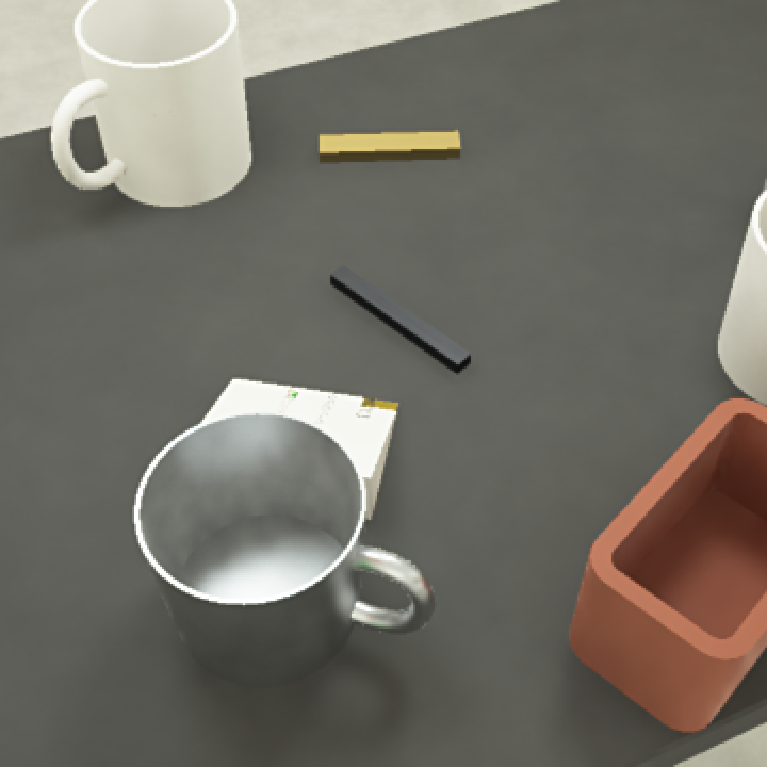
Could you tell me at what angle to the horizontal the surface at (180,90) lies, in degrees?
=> 90 deg
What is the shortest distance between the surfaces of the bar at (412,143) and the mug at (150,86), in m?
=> 0.04 m
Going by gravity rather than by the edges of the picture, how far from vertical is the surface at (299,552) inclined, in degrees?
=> 90 deg
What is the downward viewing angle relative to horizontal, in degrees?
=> 50 deg
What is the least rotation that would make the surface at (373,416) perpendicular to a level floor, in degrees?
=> 65 deg
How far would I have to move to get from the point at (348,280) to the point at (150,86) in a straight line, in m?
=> 0.15 m
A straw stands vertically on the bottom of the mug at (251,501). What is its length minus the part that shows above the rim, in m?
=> 0.07 m
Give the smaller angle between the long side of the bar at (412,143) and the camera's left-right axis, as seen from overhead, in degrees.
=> 3 deg
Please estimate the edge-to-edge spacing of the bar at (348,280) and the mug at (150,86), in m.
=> 0.10 m
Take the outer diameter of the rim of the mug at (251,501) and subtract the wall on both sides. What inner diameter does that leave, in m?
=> 0.09 m
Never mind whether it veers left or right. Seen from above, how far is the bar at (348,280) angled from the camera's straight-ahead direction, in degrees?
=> 46 deg
